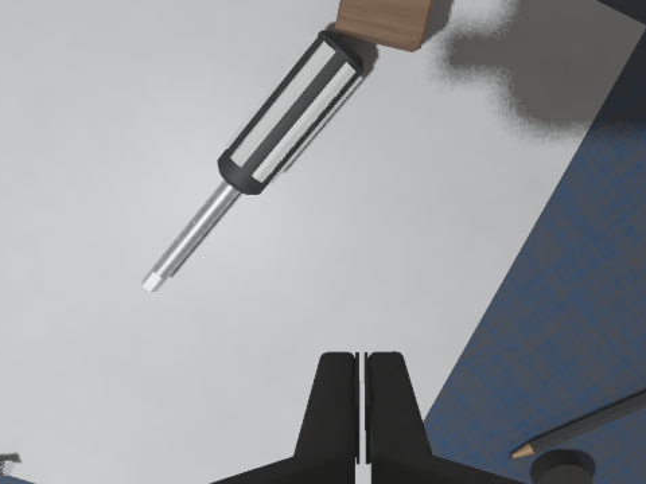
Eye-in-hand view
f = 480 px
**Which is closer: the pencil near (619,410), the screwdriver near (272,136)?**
The screwdriver

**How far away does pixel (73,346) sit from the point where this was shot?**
~25.8 centimetres

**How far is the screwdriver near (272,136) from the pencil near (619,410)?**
~22.5 centimetres

